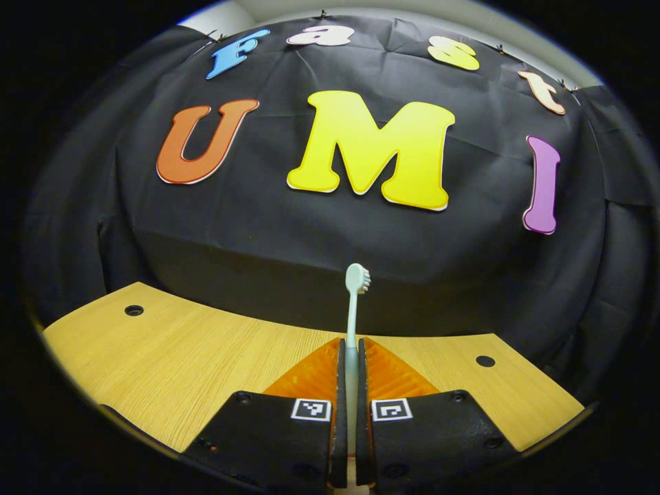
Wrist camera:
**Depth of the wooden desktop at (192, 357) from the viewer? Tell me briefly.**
258 mm.

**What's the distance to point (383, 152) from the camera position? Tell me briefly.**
About 479 mm.

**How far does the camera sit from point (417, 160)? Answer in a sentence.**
The depth is 475 mm.

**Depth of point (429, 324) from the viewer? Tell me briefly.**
527 mm.

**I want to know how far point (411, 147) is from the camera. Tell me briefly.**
Approximately 472 mm.

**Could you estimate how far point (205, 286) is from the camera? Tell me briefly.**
Depth: 525 mm.

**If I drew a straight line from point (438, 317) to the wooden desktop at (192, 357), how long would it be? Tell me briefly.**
Roughly 581 mm.

